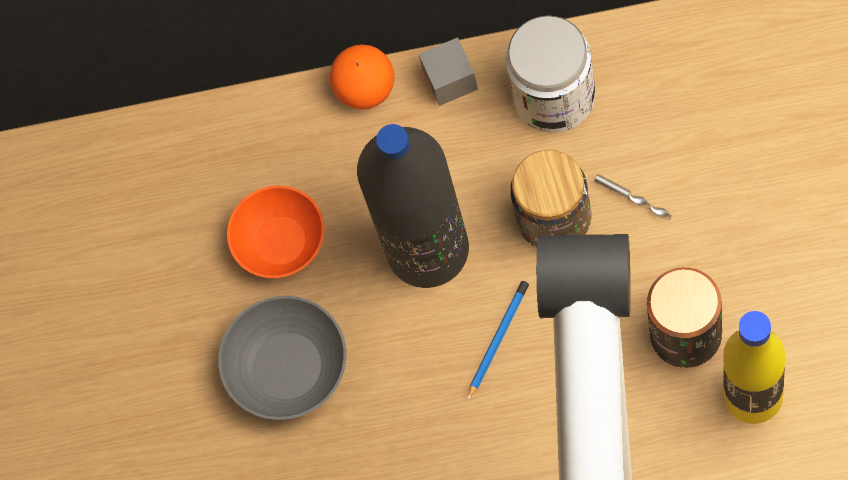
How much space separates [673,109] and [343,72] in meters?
0.352

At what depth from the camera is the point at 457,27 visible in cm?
351.1

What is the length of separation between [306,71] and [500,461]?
1.600ft

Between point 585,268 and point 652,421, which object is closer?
point 585,268

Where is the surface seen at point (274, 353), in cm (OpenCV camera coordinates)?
(-15.6, 11.8, 282.0)

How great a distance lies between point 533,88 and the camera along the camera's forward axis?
2.770 metres

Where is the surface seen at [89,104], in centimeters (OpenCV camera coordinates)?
(-43.8, -17.7, 354.3)

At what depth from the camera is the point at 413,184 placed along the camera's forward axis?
8.508 feet

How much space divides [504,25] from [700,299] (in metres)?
0.931

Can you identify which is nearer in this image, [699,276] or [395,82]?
[699,276]

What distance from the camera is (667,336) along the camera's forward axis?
105.54 inches

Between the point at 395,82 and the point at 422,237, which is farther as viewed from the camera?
the point at 395,82

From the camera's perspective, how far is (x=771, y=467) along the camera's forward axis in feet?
8.943

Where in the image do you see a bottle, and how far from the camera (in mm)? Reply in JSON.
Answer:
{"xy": [754, 370], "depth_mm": 2596}

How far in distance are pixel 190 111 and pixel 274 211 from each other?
15.5 centimetres

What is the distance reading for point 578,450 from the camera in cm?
213.3

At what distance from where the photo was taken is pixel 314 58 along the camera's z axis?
11.570 feet

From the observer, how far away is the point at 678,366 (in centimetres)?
276.5
